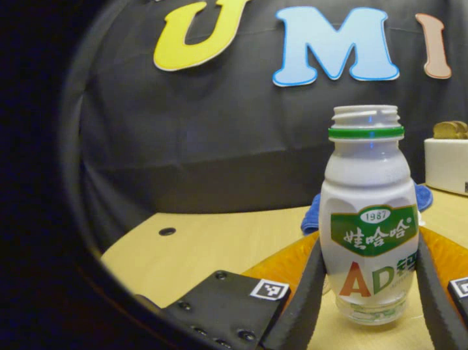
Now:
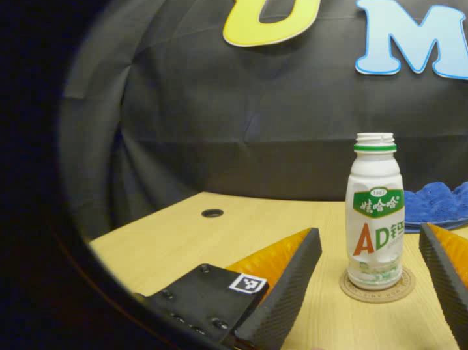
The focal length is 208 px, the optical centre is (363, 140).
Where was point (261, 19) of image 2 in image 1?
[186, 41]
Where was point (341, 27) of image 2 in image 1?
[261, 41]
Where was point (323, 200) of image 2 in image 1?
[258, 210]
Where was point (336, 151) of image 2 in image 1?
[262, 163]
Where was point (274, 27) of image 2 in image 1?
[198, 48]
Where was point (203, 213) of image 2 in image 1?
[160, 232]
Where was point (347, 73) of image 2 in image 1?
[266, 87]
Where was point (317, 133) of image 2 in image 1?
[242, 148]
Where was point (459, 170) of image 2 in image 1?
hidden
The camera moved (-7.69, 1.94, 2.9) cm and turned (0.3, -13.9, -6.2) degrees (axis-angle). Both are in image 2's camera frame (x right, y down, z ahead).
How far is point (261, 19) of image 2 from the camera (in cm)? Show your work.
Same point in image 1: (186, 41)
Lens distortion: too large to triangulate
Depth ≈ 48.2 cm
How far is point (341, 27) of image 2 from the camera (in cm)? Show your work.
Same point in image 1: (261, 41)
Lens distortion: too large to triangulate
Depth ≈ 52.1 cm
